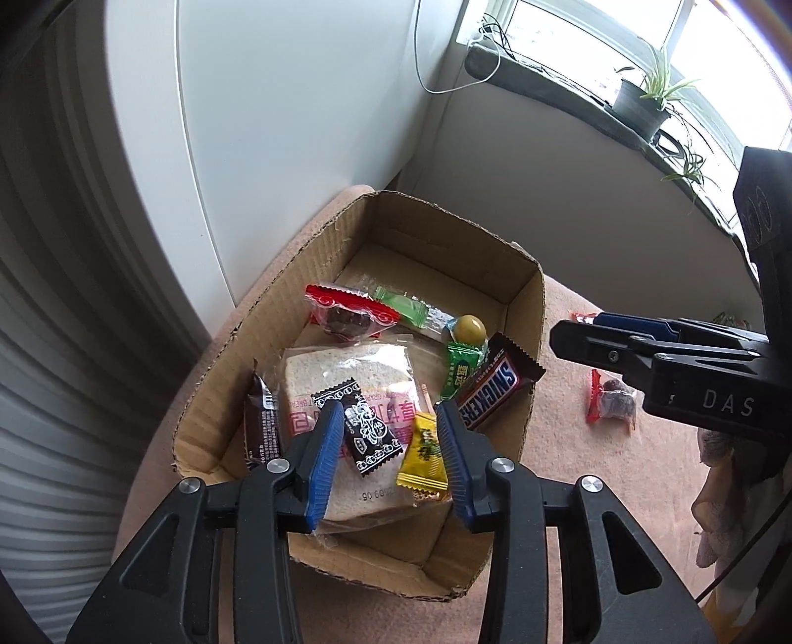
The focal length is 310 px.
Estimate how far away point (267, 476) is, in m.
0.07
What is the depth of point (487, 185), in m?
0.67
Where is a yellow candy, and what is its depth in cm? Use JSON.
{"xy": [425, 455], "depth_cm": 15.6}
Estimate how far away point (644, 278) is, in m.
0.64
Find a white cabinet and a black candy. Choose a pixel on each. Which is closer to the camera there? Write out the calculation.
White cabinet: at (277, 124), depth ≈ 17.5 cm
Black candy: at (369, 431), depth ≈ 15.1 cm
Comparison: 15.1 < 17.5
Closer: black candy
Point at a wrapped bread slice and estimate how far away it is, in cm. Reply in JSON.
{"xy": [346, 366], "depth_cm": 18.4}
